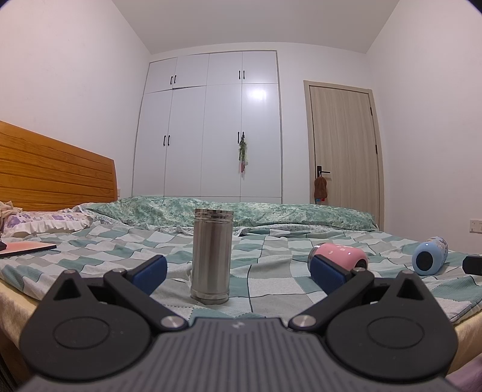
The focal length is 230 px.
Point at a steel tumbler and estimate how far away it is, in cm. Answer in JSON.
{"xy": [213, 225], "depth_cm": 34.1}
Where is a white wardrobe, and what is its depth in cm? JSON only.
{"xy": [199, 101], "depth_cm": 248.6}
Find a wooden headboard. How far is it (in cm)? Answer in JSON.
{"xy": [49, 169], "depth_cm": 112.5}
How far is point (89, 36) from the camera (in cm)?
130.3
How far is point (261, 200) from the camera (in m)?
2.393
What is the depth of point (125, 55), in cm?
199.0
